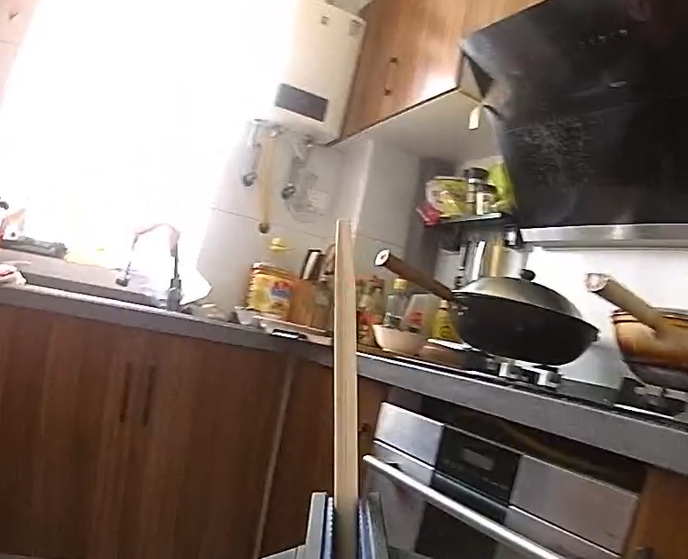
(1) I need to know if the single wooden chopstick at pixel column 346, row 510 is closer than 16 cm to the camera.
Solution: Yes
